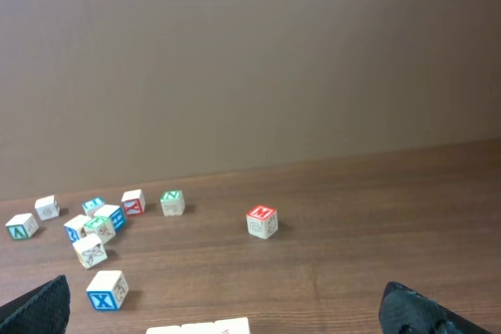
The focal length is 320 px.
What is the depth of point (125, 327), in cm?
32.6
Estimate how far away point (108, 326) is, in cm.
33.1
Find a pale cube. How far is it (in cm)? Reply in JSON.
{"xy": [107, 290], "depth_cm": 33.7}
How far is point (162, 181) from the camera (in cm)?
63.9
